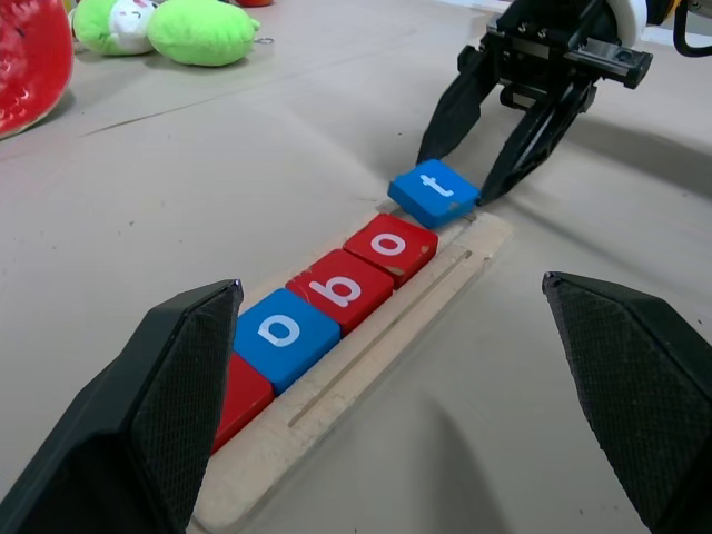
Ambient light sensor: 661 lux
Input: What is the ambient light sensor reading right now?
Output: 661 lux
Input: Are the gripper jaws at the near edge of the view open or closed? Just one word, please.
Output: Open
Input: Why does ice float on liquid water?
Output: Ice floats because water expands as it freezes, making ice less dense than liquid water.
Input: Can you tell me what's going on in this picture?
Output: A black robot gripper is holding a blue tile with the letter t at the end of a wooden rack of red and blue letter tiles, with some plush toys in the background.
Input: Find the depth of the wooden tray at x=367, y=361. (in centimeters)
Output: 14.5 centimetres.
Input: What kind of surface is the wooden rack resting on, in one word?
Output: Table
